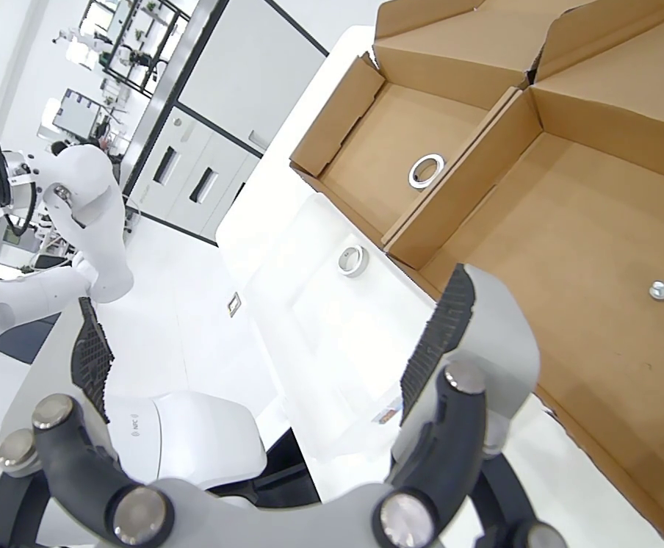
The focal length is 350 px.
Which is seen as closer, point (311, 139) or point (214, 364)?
point (311, 139)

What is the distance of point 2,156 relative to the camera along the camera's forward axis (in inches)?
14.70

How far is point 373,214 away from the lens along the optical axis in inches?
21.56

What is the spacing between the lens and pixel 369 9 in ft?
6.751

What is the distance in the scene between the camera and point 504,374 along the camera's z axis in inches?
3.17

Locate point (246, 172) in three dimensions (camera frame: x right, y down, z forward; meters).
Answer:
(-0.292, -0.328, 1.128)

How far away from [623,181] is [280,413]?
934 millimetres

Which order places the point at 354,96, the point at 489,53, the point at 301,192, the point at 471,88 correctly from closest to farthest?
the point at 489,53 → the point at 471,88 → the point at 354,96 → the point at 301,192

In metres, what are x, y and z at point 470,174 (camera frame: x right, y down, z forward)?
(0.148, -0.108, 0.408)

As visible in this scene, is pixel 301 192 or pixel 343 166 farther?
pixel 301 192

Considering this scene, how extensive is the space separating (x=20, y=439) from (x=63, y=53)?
650.2 centimetres

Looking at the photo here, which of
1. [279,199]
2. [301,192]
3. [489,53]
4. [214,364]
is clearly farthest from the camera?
[214,364]

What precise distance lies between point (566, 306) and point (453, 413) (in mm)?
327

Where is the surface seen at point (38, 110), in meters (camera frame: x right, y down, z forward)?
(-4.305, -2.419, 4.497)

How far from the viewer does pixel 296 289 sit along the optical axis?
62.0cm

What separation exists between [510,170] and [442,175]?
86mm

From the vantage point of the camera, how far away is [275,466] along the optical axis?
0.624m

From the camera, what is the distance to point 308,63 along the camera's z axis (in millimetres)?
1069

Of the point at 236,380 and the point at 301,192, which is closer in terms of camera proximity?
the point at 301,192

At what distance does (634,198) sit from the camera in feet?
1.094

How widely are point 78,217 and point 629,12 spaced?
71.0cm

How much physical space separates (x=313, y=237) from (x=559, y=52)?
40.4 centimetres

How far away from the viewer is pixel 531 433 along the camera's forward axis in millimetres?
326
